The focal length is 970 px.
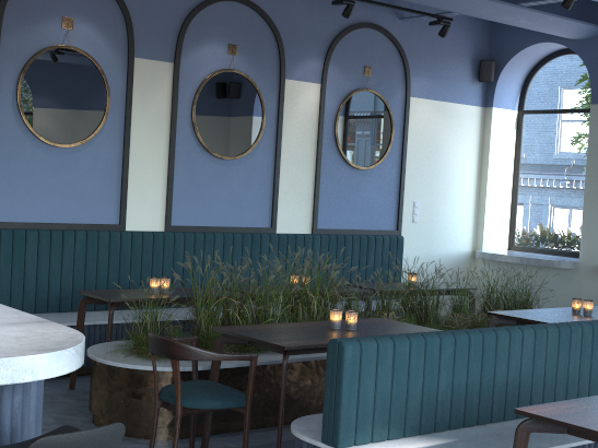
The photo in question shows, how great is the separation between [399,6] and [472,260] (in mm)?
3149

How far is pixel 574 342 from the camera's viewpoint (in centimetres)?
562

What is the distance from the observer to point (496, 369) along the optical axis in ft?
17.0

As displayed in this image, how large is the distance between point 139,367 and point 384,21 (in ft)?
18.7

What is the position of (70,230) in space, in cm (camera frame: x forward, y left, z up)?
(815, 194, -5)

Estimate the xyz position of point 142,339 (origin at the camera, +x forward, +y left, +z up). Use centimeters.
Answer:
(642, 104, -77)

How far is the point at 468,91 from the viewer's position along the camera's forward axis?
1136cm

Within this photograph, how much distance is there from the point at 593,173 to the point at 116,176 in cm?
514

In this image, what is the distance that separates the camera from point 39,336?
3203mm

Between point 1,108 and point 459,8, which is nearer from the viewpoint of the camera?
point 1,108

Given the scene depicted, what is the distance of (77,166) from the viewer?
818 centimetres

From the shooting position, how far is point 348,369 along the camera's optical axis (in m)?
4.48

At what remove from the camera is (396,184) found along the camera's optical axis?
10.7 metres

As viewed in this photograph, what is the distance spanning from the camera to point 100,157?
8.31 meters

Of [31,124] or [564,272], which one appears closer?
[31,124]

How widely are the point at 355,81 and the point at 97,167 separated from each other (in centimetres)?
317

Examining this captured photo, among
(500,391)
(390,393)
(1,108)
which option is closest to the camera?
(390,393)

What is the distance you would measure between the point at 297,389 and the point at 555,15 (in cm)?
514

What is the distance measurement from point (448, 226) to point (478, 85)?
169 cm

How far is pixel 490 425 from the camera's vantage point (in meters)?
5.15

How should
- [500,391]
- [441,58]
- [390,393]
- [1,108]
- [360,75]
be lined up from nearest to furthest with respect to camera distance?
[390,393] → [500,391] → [1,108] → [360,75] → [441,58]

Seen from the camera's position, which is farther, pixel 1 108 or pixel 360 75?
pixel 360 75

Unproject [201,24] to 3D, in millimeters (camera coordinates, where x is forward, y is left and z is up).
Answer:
(8901, 898, 1838)
